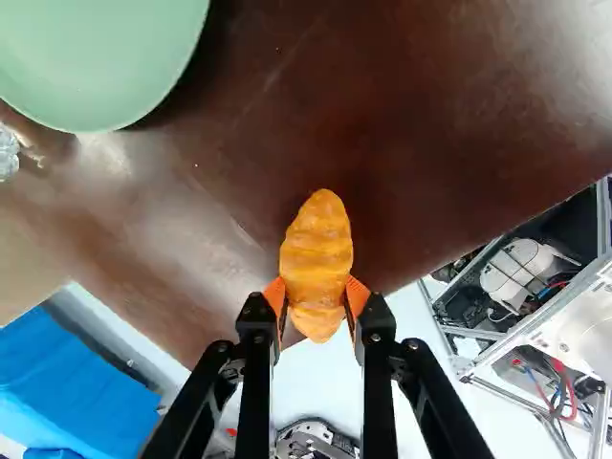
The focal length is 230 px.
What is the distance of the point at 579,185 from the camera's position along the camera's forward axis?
0.528 ft

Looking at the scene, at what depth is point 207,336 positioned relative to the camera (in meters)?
0.285

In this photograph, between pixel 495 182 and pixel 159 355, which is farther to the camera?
pixel 159 355

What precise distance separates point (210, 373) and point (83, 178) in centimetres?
24.1

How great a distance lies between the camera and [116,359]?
1614 mm

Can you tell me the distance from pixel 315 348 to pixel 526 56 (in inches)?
55.25

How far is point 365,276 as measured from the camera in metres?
0.219

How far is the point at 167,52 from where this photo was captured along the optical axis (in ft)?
0.514

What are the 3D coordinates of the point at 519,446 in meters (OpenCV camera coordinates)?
(1.328, 1.346, 1.420)

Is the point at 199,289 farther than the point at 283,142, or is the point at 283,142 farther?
the point at 199,289

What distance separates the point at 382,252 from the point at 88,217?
11.89 inches

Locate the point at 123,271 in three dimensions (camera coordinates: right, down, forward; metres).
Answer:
(-0.218, 0.037, 0.260)

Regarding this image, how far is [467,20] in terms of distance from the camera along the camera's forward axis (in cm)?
13.5

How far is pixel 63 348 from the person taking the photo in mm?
1256

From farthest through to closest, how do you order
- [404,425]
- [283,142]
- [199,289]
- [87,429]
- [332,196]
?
[404,425], [87,429], [199,289], [283,142], [332,196]

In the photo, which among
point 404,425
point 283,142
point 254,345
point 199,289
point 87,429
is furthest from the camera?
point 404,425

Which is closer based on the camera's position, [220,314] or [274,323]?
[274,323]

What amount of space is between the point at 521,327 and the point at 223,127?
637mm

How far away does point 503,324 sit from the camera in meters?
0.657

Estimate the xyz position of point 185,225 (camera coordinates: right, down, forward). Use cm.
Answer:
(-12.7, -1.3, 22.5)

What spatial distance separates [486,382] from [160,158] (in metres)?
0.777

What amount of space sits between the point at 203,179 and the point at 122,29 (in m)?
0.114

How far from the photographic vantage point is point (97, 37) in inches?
6.35
